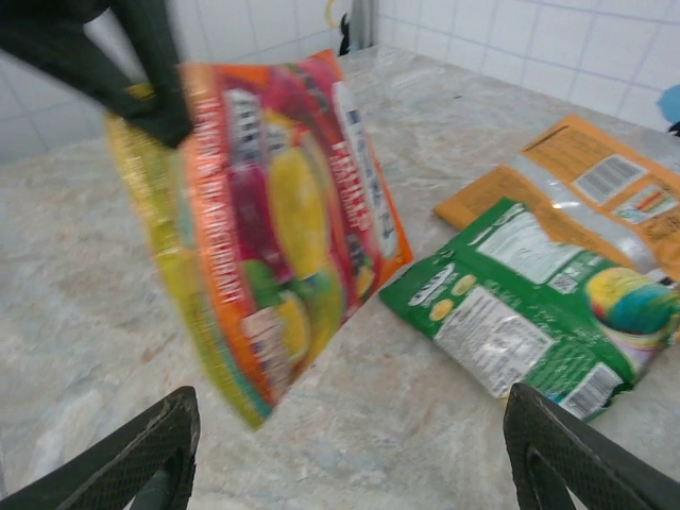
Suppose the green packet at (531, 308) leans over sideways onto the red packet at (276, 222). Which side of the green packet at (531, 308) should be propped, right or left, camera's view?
left
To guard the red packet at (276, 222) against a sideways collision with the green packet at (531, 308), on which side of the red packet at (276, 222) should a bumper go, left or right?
right
